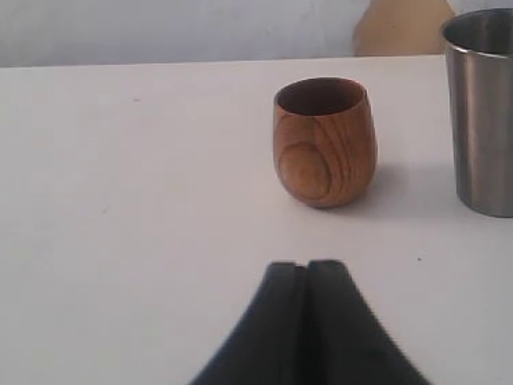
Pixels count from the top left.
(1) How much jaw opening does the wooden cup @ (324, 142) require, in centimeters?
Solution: 7.0 cm
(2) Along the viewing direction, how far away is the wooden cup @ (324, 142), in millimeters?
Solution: 443 mm
